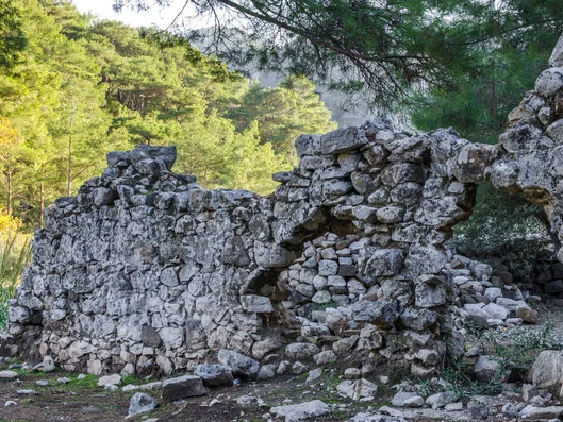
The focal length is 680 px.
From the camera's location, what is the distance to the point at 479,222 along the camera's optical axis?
1238cm

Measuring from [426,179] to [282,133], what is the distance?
25123mm

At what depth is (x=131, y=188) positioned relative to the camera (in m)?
7.29

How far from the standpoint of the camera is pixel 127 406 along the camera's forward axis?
5.78 metres

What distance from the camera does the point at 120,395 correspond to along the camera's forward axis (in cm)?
626

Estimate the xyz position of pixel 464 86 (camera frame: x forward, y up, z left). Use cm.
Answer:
(721, 132, -194)

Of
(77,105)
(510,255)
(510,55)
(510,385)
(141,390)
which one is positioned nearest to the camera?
(510,385)

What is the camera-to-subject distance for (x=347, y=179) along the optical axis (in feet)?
18.7

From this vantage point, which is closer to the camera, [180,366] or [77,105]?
[180,366]

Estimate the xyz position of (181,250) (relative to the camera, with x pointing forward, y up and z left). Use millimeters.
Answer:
(6824, -395, 1003)

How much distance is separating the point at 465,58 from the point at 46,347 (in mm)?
5772

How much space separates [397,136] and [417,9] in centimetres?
184

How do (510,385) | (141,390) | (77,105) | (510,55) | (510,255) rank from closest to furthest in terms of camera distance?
(510,385) < (141,390) < (510,55) < (510,255) < (77,105)

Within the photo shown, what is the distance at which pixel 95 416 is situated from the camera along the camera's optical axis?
18.2 ft

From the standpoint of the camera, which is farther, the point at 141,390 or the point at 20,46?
the point at 20,46

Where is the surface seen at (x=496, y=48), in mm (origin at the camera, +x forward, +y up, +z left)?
(7897, 1897, -2504)

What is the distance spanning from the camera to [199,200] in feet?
21.9

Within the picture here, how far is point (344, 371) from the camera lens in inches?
215

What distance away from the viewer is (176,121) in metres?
26.9

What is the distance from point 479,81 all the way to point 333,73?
5.44 ft

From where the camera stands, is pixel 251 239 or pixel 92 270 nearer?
pixel 251 239

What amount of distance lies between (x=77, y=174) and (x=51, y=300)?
15198mm

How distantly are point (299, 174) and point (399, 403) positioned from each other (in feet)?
7.18
